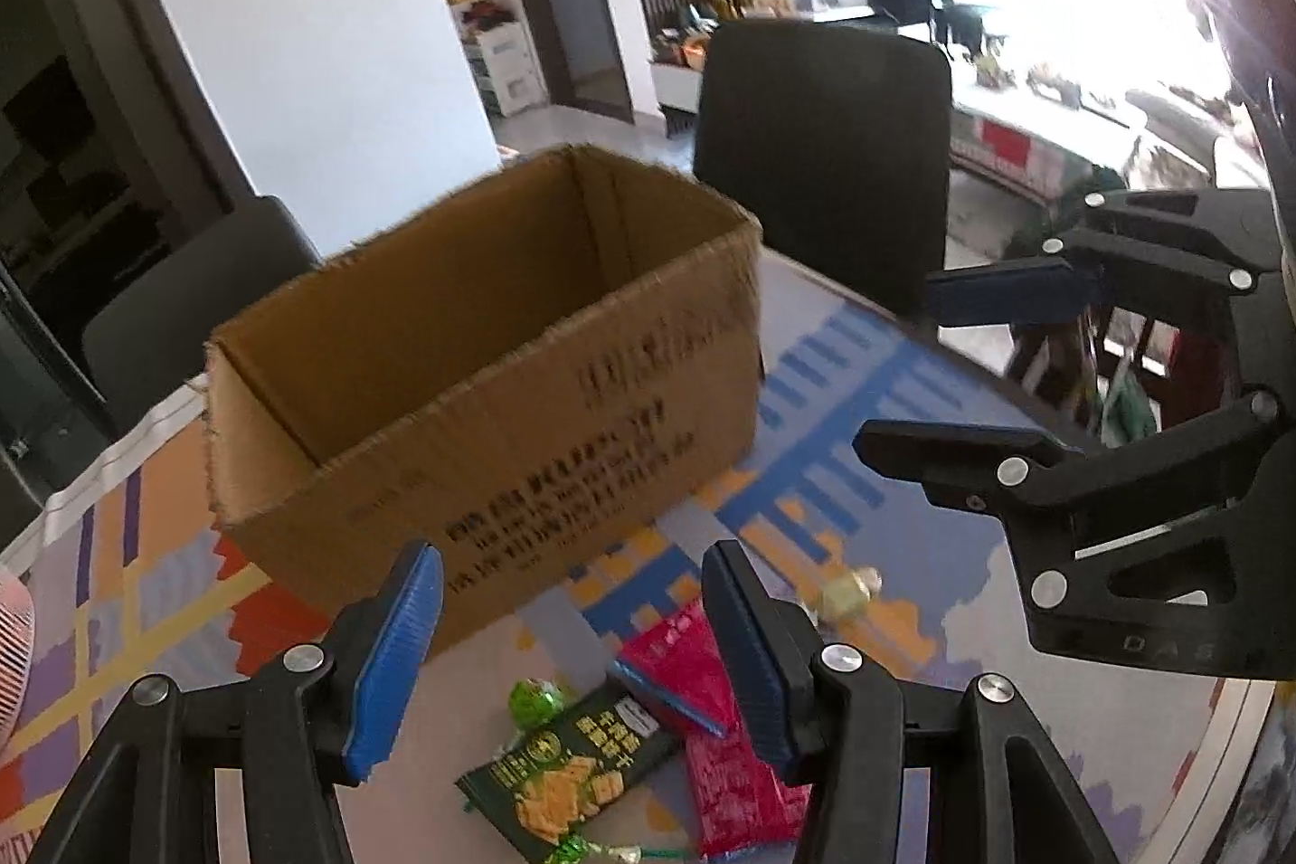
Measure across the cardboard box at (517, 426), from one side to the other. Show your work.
Real size ≈ 19.9 cm
Edges: (405, 222), (589, 557)
Size in pixels = √((589 - 405)² + (557 - 222)²) = 382 px
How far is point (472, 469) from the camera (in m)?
0.194
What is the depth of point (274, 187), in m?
1.082
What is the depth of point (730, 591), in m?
0.097
